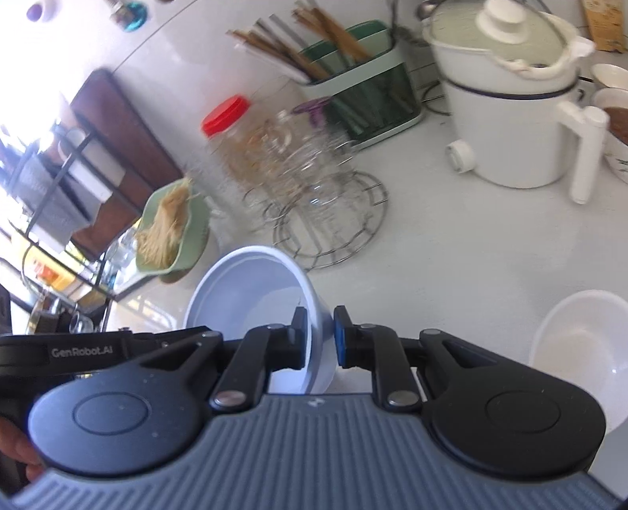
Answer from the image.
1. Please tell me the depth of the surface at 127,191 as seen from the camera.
44.4 cm or so.
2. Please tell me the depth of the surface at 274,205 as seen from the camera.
44.4 cm or so.
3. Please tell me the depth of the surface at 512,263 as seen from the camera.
24.8 cm or so.
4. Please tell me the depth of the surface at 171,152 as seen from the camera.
50.3 cm or so.
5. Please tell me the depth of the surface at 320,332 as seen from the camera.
12.5 cm or so.
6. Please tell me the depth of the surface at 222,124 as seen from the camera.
40.5 cm or so.
